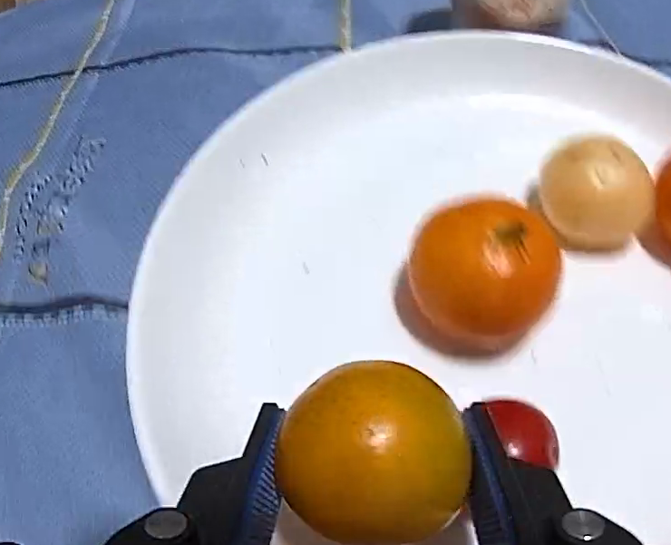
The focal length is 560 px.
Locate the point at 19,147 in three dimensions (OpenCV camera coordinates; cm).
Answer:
(-16.6, -6.5, 25.3)

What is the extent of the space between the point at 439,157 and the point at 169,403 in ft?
0.460

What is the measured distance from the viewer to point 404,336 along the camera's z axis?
17.6 cm

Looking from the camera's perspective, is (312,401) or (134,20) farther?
(134,20)

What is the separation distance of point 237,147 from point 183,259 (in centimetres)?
4.8

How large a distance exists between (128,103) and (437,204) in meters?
0.169

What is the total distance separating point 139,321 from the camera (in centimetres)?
14.9

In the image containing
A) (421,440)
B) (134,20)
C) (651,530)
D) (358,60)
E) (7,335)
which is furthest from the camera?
(134,20)

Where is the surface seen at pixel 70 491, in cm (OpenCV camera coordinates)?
(-8.6, 6.9, 15.4)

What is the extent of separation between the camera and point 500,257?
14.7 centimetres

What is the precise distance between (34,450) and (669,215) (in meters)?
0.236

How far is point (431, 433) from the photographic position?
9.5 cm

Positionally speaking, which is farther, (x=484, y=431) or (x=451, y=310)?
(x=451, y=310)

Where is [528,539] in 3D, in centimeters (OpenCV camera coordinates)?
(2.9, 4.1, 7.5)

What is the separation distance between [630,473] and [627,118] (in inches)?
6.00

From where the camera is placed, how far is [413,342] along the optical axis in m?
0.175

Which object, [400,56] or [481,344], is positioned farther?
[400,56]

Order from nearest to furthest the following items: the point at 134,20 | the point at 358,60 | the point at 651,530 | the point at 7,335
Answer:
the point at 651,530, the point at 7,335, the point at 358,60, the point at 134,20

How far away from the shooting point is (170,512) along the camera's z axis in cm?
8.2

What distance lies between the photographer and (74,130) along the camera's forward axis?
0.258m

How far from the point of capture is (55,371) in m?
0.179

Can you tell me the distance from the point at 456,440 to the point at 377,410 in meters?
0.017

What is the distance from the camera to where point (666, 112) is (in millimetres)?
206
